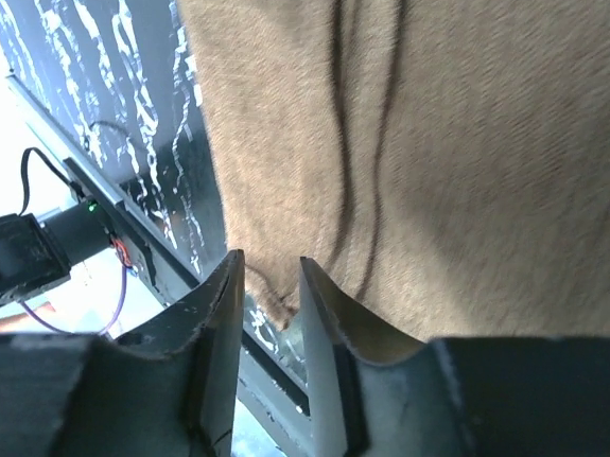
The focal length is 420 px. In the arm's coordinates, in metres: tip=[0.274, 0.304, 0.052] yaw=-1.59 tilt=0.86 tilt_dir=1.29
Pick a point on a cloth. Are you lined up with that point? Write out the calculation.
Cloth: pixel (405, 104)
Going straight down, the gripper lands at: (321, 229)
Gap right in the image ≈ 0.022 m
Gap up in the image ≈ 0.057 m
Image right, in the arm's axes = (cos(yaw), sin(yaw)) = (cos(-1.59), sin(-1.59)) = (-0.019, -1.000)
Image up, in the arm's axes = (-sin(yaw), cos(yaw)) = (1.000, -0.019)
Move = gap right × image right + gap up × image up = 0.022 × (-0.019, -1.000) + 0.057 × (1.000, -0.019) = (0.057, -0.023) m
Goal = tip + move = (0.274, 0.304) + (0.057, -0.023) = (0.331, 0.281) m
Length of the move = √(0.057² + (-0.023)²) = 0.061 m
Lined up (within 0.02 m)? 0.061 ≥ 0.02, so no
